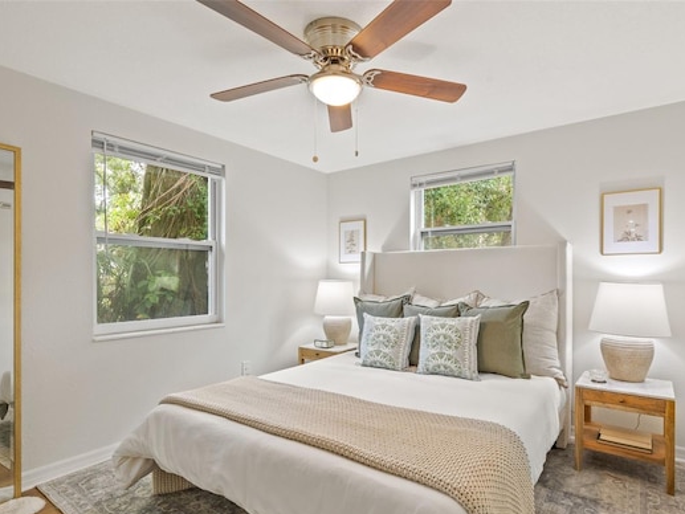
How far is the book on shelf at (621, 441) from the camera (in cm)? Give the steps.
Edge pixels: (598, 431), (653, 444)
Actual span ≈ 36.4 cm
Span in the image = √((653 − 598)² + (444 − 431)²) = 57 px
Focal length ≈ 390 px
Distance from the camera = focal length × actual span / span in the image = 390 × 36.4 / 57 = 249.1 cm
